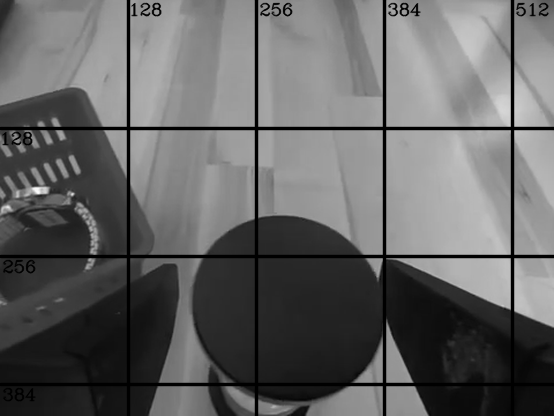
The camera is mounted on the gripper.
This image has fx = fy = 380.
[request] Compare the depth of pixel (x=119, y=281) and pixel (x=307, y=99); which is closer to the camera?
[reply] Pixel (x=119, y=281).
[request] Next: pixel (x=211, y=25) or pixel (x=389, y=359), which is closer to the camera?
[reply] Pixel (x=389, y=359).
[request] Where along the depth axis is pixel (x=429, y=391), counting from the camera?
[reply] Roughly 8.6 cm.
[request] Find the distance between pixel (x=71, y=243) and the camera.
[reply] Roughly 19.4 cm.
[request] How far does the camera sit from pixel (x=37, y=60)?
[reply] Roughly 29.1 cm.
